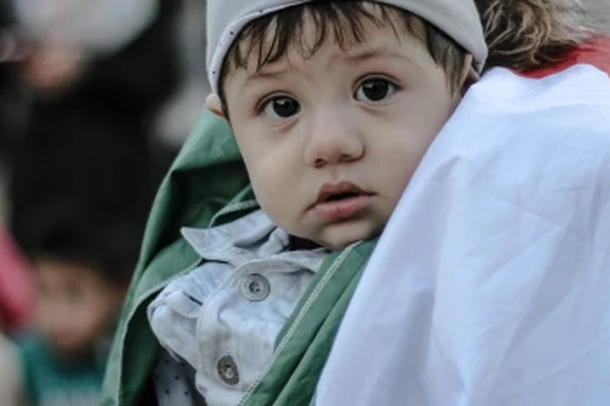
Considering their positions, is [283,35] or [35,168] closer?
[283,35]

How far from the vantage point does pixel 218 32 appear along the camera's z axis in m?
2.14

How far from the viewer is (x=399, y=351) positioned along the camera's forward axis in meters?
1.86

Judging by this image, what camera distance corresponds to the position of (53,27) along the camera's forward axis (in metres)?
6.20

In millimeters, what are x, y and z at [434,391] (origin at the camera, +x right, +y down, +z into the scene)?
(143, 207, 1851)

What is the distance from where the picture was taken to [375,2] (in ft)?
6.71

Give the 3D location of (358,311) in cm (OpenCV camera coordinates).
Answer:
(6, 12, 186)

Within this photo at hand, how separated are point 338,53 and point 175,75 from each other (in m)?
3.76

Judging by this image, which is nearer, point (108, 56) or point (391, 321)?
point (391, 321)

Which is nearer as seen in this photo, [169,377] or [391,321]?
[391,321]

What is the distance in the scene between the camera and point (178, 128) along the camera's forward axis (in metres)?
6.12

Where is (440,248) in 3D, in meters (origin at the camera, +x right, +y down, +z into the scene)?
(0.15, 0.05, 1.89)

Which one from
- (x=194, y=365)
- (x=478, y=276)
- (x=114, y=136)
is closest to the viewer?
(x=478, y=276)

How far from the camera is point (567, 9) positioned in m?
2.19

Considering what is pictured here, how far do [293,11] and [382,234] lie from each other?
0.32m

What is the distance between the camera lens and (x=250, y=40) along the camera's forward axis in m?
2.11

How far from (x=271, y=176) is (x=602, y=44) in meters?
0.47

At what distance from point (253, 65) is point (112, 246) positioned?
2525 mm

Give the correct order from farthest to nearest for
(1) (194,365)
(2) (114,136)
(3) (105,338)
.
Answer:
(2) (114,136) → (3) (105,338) → (1) (194,365)

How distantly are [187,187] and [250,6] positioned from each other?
0.41 m

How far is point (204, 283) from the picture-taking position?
2.21 metres

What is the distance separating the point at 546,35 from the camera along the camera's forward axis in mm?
2154

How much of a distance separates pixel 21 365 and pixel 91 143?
1.51 m
